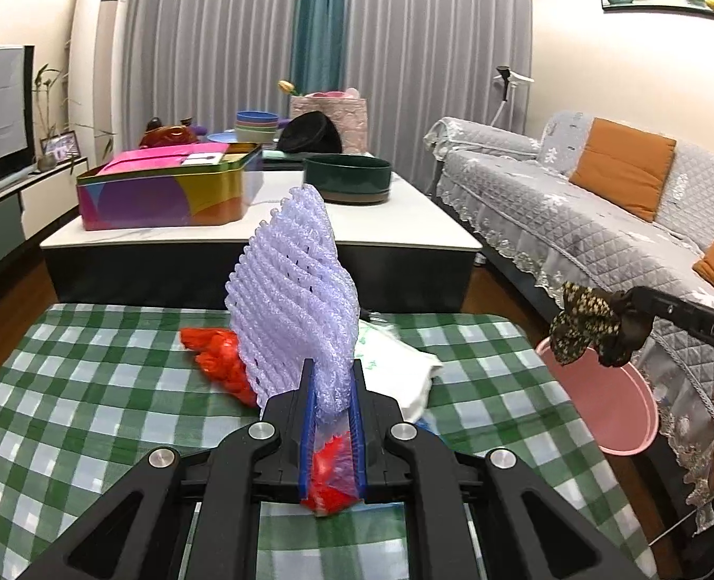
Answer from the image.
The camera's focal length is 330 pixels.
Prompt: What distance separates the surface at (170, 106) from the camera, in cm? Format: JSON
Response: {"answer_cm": 164.7}

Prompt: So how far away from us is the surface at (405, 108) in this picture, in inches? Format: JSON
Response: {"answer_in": 76.5}

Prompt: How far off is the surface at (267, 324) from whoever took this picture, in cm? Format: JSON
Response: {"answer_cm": 13.6}

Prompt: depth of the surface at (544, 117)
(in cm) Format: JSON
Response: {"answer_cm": 178.1}

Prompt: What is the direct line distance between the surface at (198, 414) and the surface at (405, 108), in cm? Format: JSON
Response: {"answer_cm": 221.3}

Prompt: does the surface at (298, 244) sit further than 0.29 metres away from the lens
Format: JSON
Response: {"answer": false}

